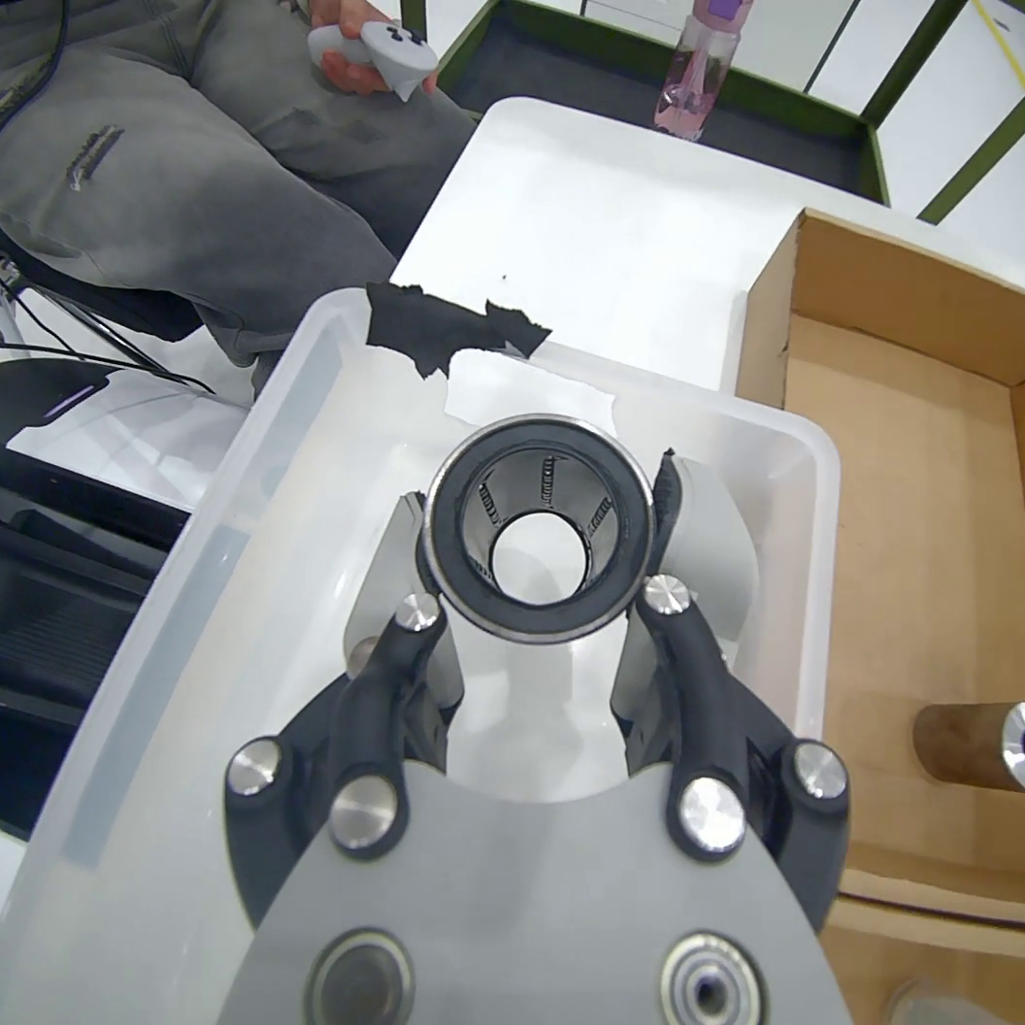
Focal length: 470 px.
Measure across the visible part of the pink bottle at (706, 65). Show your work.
True span ≈ 7.5 cm
Edges: (673, 54), (727, 72)
Span in pixels = sqrt((727 - 673)^2 + (72 - 54)^2) = 57 px
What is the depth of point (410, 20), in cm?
47.4
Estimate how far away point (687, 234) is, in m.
0.339
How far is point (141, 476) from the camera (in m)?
0.448
